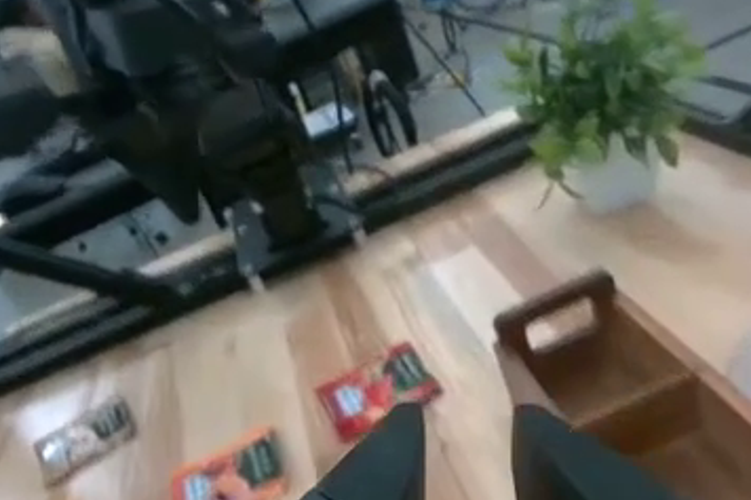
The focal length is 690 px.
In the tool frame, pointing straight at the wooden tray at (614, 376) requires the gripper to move down.
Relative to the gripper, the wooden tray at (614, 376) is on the right.
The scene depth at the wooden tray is 15.2 inches.
